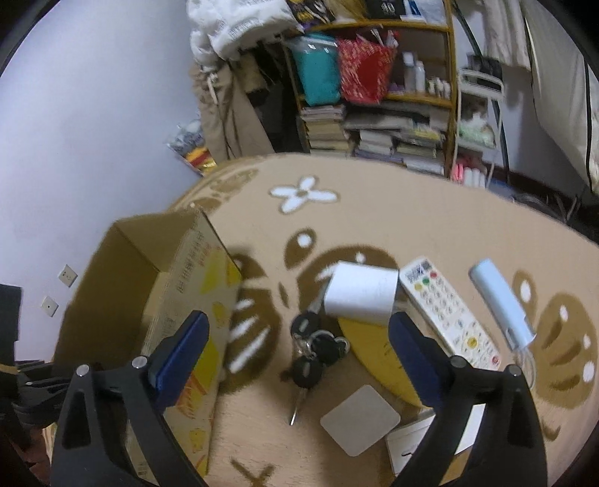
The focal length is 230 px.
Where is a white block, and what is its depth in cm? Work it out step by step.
Position in the image: (361, 296)
Edges: (326, 286), (394, 298)
Size in pixels = sqrt((394 - 326)^2 + (298 - 286)^2) = 69 px
Physical size ≈ 6.2 cm
Depth = focal length * physical size / size in pixels = 230 * 6.2 / 69 = 20.7 cm
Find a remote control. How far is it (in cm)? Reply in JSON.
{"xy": [449, 310], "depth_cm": 17.6}
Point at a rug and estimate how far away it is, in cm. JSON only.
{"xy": [430, 224], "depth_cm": 26.5}
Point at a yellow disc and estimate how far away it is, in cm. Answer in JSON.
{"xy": [375, 355], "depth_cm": 18.1}
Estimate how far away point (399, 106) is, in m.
0.76
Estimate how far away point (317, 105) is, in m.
0.86
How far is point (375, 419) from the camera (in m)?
0.13
